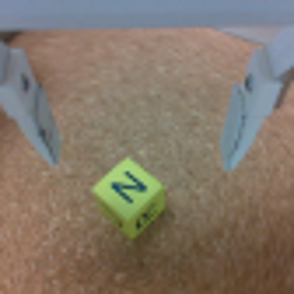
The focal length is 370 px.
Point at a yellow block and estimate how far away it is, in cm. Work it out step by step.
Location: (127, 197)
Edges: (109, 217), (151, 175)
Span in pixels = sqrt((151 - 109)^2 + (217 - 175)^2) = 59 px
True span: about 3.8 cm
Distance = focal length * true span / span in pixels = 370 * 3.8 / 59 = 23.8 cm
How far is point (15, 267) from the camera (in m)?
0.248
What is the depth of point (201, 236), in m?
0.253
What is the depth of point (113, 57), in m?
0.362
